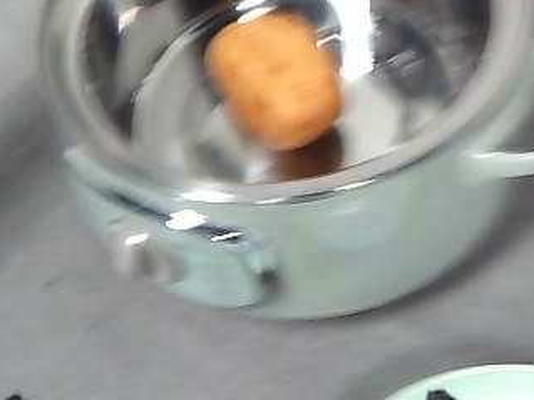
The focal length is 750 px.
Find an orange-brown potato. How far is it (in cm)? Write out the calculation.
Location: (275, 79)
Opposite edges: (247, 23), (312, 142)
Span in the image = sqrt((312 - 247)^2 + (142 - 23)^2) = 136 px
Physical span ≈ 7.4 cm
Depth = focal length * physical span / span in the image = 750 * 7.4 / 136 = 40.8 cm
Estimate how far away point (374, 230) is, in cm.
32.5
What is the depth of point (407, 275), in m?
0.365
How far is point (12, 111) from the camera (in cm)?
54.3
